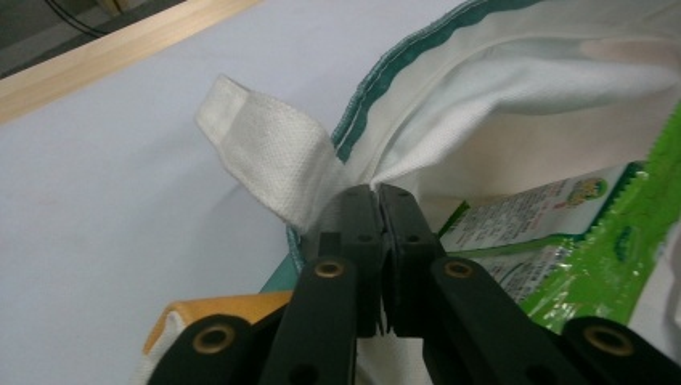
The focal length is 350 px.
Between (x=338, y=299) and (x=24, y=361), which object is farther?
(x=24, y=361)

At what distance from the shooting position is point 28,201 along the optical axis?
224 millimetres

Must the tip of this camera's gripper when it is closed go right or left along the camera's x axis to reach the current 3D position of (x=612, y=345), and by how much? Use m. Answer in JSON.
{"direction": "right", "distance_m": 0.035}

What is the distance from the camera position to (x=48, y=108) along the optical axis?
25.9 centimetres

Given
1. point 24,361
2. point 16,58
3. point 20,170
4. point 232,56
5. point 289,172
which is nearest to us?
point 289,172

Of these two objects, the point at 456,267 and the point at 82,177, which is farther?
the point at 82,177

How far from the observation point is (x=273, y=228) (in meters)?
0.23

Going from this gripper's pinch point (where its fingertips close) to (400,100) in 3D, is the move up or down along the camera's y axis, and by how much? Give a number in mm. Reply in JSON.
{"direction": "up", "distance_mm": 51}

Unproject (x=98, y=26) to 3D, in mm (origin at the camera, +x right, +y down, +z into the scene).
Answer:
(-863, -594, 1233)

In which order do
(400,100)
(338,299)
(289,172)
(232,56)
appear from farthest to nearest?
(232,56) → (400,100) → (289,172) → (338,299)

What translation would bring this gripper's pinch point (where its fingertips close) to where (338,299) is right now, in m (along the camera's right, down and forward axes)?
(-0.010, 0.012, -0.049)

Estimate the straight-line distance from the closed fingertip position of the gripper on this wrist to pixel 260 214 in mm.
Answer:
134

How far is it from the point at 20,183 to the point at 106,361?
0.14m

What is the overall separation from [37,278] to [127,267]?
0.163 ft

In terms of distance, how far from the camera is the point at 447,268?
0.240 feet

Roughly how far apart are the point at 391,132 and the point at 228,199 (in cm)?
12.7

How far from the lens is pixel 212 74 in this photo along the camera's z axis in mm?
284

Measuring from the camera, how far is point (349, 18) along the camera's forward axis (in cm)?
32.6

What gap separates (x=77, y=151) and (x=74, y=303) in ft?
0.35

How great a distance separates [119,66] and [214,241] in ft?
0.66

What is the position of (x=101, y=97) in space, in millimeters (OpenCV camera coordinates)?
(-184, -74, 267)

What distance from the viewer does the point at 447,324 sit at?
65mm

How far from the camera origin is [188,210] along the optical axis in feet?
0.75

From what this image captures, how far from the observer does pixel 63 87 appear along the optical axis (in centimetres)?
29.1

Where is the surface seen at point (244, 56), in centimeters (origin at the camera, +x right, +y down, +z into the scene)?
(-8.1, -11.5, 29.5)

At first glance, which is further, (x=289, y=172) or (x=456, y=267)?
(x=289, y=172)

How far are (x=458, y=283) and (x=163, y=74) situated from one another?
0.963 ft
